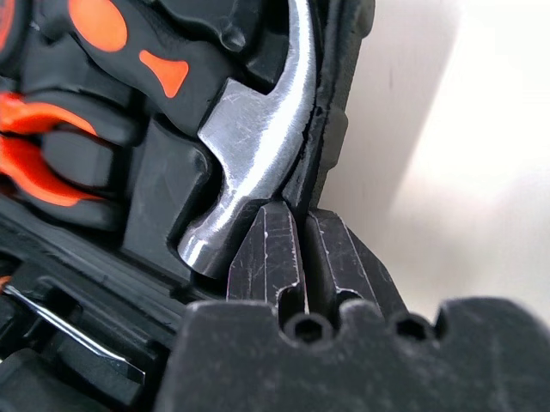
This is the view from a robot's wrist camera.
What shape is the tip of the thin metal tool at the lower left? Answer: It is a slim rod that bends near its end.
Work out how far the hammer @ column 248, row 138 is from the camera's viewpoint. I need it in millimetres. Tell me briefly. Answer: 100 millimeters or so.
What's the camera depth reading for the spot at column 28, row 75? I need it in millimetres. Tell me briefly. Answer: Looks like 145 millimeters.
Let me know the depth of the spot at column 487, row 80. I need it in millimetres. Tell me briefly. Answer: I'd say 124 millimeters.
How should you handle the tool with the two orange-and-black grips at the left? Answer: Grasp it by its padded grips.
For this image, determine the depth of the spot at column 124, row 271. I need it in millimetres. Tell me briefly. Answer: About 117 millimeters from the camera.
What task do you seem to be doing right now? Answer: I seem to be taking a hammer out of a toolbox or putting it back in.
